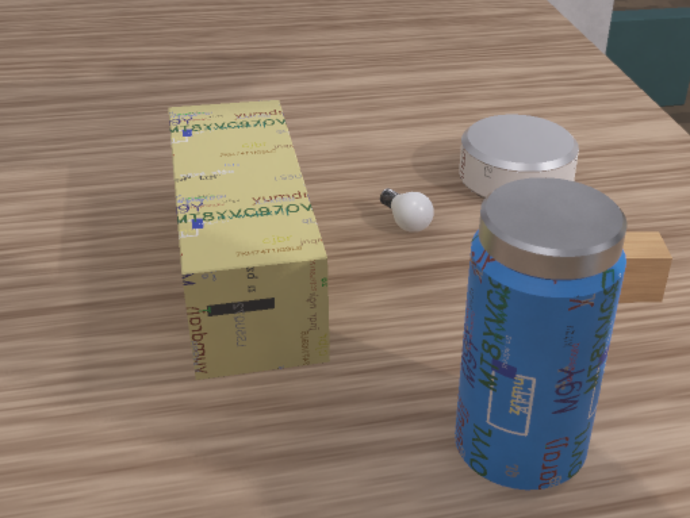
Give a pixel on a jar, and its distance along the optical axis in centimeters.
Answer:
(537, 329), 37.1 centimeters

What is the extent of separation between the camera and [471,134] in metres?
0.661

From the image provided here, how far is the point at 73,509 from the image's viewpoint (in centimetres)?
43.0

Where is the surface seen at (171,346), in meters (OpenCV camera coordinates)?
(-0.097, 0.049, 0.523)

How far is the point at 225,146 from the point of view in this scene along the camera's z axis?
56.9cm

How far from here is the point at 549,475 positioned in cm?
42.1

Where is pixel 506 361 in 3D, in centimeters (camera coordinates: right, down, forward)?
(6.9, 4.4, 38.7)

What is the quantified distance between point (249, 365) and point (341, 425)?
0.064 m

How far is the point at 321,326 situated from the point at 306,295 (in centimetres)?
2.3

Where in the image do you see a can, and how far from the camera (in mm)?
(514, 152), 639 mm

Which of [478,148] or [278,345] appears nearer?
[278,345]

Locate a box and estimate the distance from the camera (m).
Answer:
(246, 241), 0.483 m

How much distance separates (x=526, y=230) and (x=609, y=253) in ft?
0.112

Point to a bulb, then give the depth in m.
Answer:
(409,208), 0.602 m

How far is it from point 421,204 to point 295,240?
144 mm

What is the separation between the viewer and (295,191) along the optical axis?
1.721 ft

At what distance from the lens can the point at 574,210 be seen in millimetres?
377

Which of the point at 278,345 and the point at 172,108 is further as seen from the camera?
the point at 172,108

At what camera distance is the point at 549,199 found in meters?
0.385

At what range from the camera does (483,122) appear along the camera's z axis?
2.223ft
